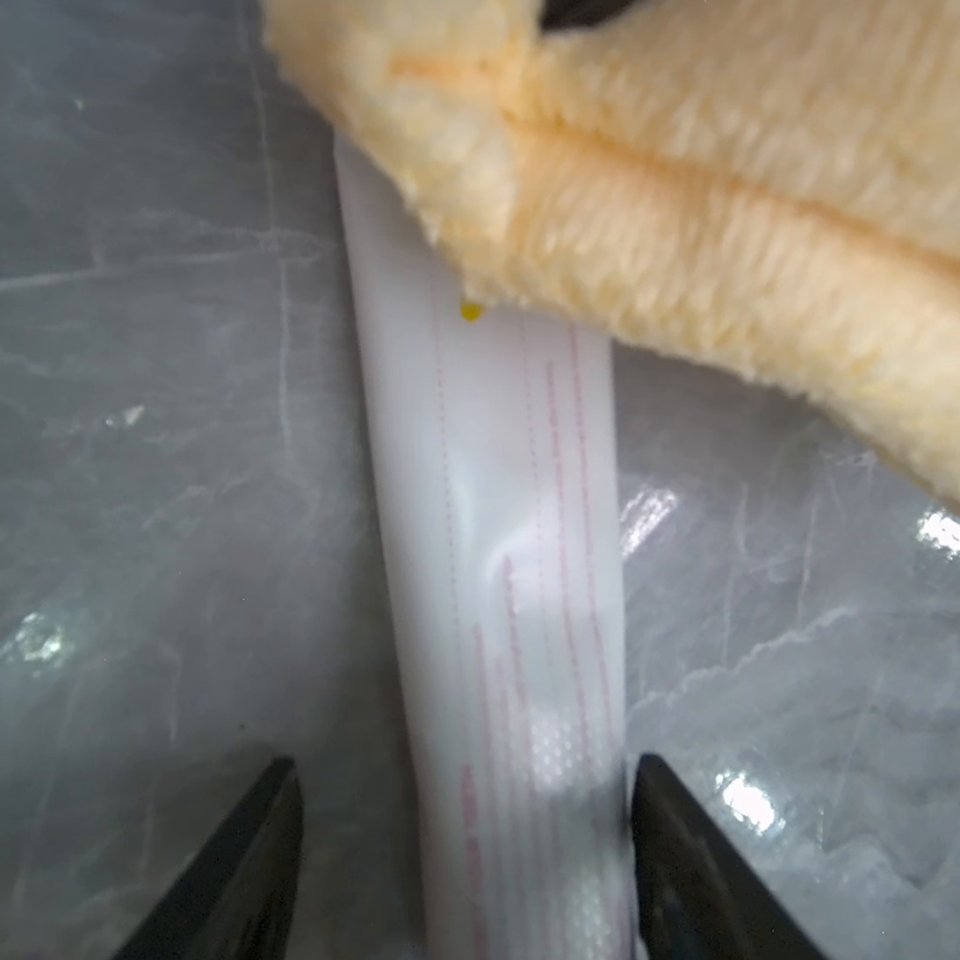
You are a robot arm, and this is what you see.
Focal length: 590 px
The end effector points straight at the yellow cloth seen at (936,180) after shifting 2 in to the right and 3 in up.
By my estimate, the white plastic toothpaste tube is 4 in from the camera.
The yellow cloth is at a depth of 2 in.
